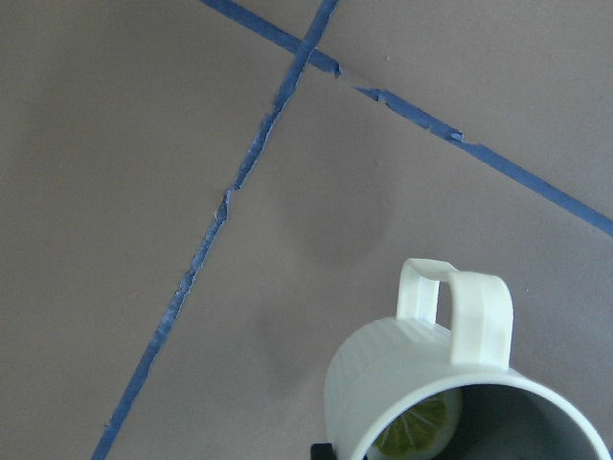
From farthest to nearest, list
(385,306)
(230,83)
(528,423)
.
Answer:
1. (385,306)
2. (230,83)
3. (528,423)

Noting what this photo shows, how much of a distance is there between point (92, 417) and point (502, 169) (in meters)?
0.356

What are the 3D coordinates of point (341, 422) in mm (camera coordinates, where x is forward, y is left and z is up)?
(159, -12, -68)

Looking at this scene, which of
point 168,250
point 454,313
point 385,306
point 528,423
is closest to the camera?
point 454,313

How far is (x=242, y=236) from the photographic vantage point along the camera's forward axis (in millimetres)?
316

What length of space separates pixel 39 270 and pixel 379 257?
24.0 cm

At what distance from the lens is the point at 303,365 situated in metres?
0.342

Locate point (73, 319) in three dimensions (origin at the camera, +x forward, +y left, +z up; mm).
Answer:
(318, 167, -62)

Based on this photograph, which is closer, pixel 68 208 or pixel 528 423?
pixel 528 423

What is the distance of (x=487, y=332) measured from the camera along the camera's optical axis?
5.55 inches

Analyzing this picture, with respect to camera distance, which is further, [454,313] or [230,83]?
[230,83]

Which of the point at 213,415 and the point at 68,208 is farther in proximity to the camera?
the point at 213,415

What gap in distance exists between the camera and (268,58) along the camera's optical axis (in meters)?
0.292

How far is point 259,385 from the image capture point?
0.342 metres

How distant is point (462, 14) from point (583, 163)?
0.461 ft

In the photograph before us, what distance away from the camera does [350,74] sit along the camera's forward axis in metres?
0.299

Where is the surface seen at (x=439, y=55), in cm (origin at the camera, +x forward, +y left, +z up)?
(30.1, -8.9, 12.0)

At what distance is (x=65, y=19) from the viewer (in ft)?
0.909

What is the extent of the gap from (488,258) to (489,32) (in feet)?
0.523

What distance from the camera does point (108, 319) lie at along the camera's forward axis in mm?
321

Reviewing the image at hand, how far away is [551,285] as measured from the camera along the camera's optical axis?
34.5 cm

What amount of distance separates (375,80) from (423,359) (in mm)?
208

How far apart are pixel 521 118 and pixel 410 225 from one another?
108mm
